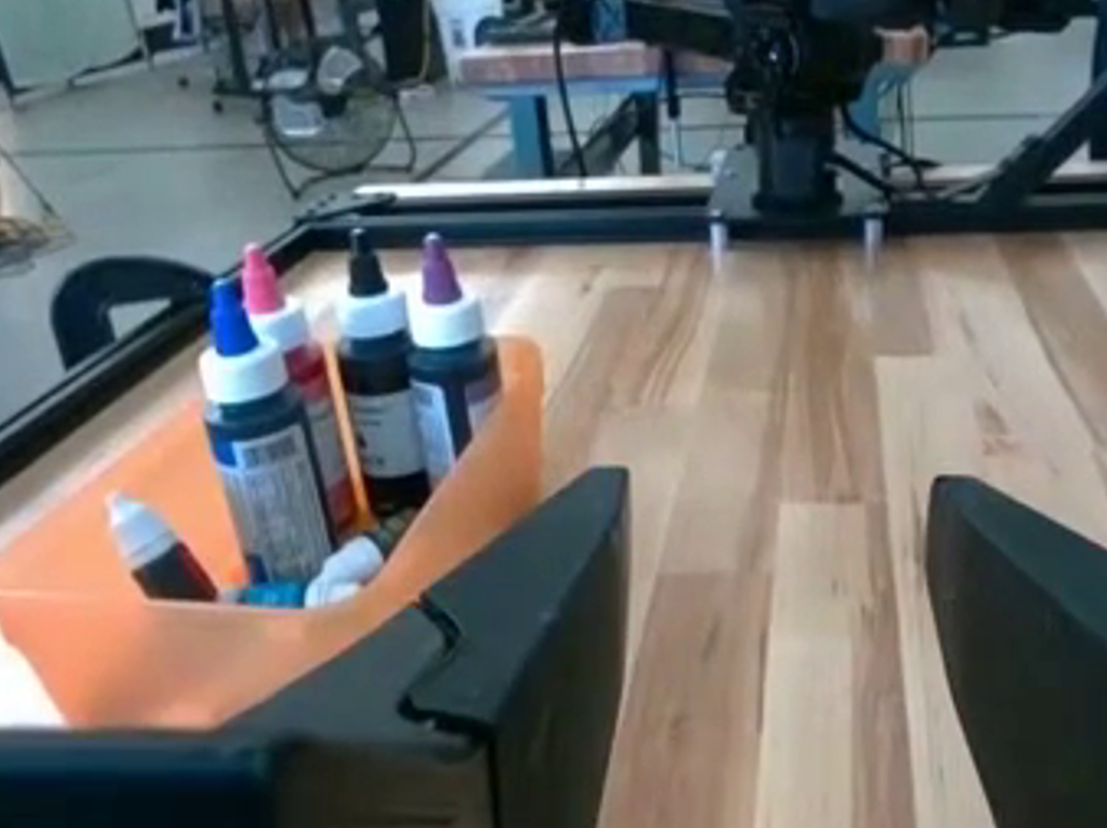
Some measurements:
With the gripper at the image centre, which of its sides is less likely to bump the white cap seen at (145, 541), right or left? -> Right
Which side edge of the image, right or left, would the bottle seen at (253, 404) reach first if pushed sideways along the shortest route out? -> Left
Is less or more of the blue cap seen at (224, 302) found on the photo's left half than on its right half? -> More
